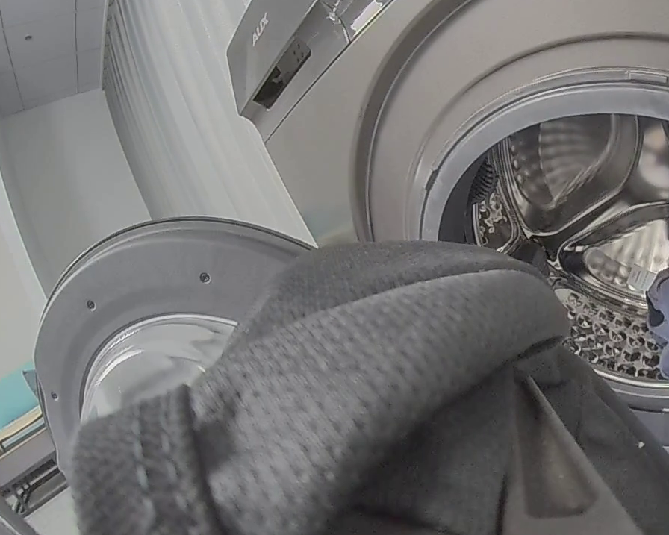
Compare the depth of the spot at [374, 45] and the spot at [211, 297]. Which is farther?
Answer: the spot at [211, 297]
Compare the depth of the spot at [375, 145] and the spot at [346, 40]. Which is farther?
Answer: the spot at [375, 145]
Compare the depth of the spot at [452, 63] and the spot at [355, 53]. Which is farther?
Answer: the spot at [355, 53]
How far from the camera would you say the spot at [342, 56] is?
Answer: about 26.2 centimeters
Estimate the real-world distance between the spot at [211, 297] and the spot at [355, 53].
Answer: about 24.3 centimeters
